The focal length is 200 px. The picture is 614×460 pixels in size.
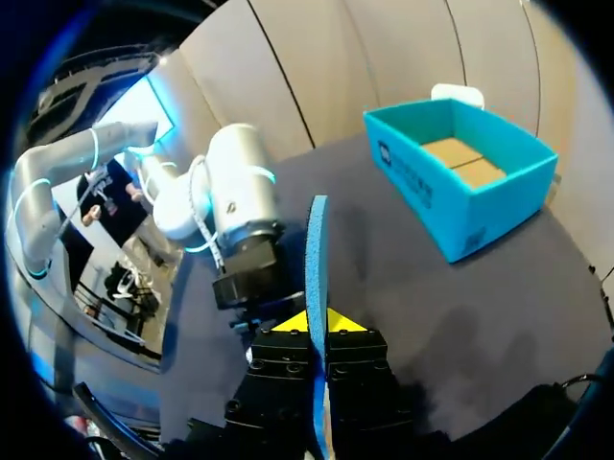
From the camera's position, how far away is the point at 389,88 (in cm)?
122.9

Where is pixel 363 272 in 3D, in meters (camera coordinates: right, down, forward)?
(0.069, 0.060, 0.319)

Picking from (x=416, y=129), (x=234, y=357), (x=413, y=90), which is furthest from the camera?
(x=413, y=90)

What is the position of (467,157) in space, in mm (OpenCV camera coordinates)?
(388, -206, 400)

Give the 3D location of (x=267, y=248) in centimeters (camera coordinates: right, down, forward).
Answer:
(-5.9, 1.4, 21.7)

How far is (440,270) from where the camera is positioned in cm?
27.1

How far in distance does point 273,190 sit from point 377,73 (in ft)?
5.188

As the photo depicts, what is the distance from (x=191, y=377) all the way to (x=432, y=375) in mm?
418

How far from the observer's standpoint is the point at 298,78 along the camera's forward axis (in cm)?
105.6

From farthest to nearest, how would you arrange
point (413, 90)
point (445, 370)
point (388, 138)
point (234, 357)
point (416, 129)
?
point (413, 90) > point (416, 129) > point (388, 138) > point (234, 357) > point (445, 370)

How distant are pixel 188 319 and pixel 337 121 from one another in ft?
4.968

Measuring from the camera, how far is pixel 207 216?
272 millimetres

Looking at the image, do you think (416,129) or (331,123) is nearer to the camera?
(416,129)

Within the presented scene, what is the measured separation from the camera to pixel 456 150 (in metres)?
0.431

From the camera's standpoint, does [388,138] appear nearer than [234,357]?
No

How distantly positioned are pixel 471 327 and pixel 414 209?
9.26 inches

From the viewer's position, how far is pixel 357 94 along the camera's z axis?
1258 millimetres

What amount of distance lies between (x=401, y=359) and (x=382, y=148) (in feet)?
1.327

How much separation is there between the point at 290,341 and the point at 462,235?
0.829ft

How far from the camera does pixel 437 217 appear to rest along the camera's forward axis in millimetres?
270

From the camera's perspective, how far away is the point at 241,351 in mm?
285

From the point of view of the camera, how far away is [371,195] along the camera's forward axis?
0.433 metres

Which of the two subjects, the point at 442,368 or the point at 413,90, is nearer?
the point at 442,368
